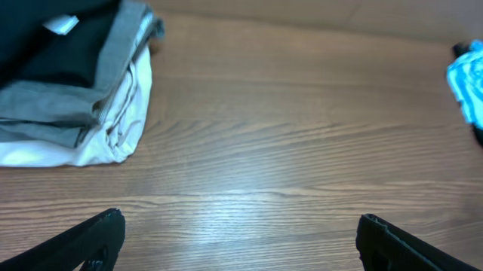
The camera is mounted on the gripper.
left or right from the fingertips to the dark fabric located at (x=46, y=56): left
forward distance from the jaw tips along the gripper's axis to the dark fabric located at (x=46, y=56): 0.215 m
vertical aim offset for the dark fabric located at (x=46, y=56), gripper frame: up: 0.032 m
